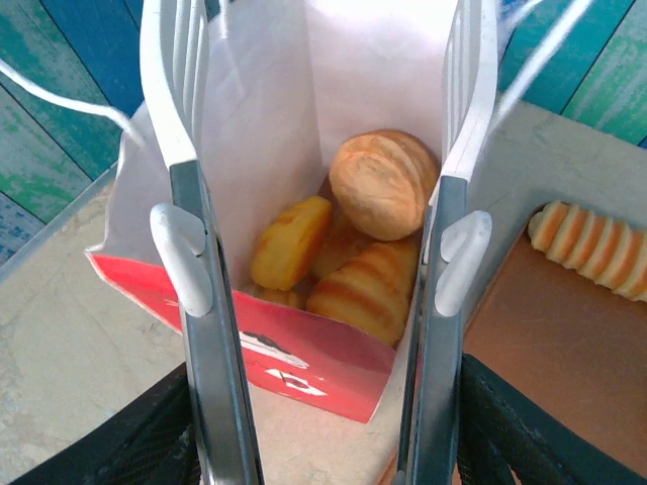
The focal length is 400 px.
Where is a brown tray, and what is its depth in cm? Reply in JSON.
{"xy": [564, 338], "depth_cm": 36.2}
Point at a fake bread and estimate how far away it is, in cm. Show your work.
Location: (593, 245)
Endpoints: (581, 275), (608, 217)
Apparent size = √((608 - 581)² + (275 - 217)²) = 64 px
Real size ≈ 6.0 cm
Distance from the camera = focal length · real size / apparent size = 400 · 6.0 / 64 = 37.5 cm
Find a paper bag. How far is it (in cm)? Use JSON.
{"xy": [308, 75], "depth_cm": 28.7}
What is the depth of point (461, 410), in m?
0.09
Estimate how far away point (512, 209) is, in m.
0.43
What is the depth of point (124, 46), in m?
0.48
